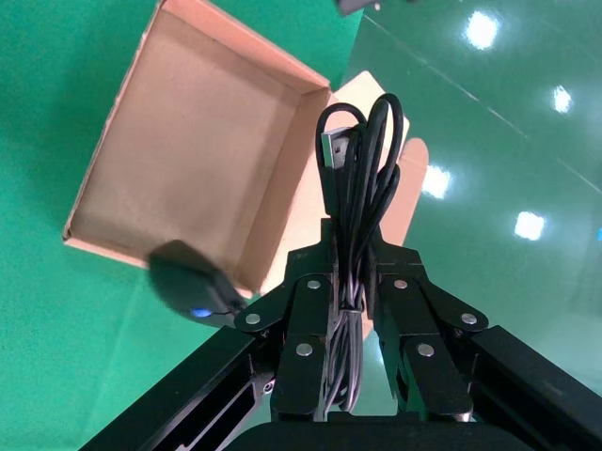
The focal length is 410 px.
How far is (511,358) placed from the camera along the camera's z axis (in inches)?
3.34

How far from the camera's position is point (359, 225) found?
0.139 meters

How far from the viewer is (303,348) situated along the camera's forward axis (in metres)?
0.089

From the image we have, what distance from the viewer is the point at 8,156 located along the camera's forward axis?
0.347 meters

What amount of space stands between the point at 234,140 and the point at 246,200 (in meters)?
0.065

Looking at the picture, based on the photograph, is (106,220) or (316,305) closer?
(316,305)

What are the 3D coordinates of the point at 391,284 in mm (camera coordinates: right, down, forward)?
(25, 16, 113)

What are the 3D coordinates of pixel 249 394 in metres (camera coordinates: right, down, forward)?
(-0.012, 0.040, 0.096)

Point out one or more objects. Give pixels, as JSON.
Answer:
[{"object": "mouse", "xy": [193, 281]}]

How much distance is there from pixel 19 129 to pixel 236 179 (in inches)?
7.49

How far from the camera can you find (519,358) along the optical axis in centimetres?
8.5

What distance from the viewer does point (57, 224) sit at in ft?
1.201

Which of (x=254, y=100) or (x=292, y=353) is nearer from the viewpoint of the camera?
(x=292, y=353)

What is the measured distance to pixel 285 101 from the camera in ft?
1.520

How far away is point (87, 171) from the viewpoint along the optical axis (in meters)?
0.346

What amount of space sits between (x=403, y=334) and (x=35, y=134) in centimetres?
37.2

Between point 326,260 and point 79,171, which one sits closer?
point 326,260

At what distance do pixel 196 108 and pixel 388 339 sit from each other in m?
0.367
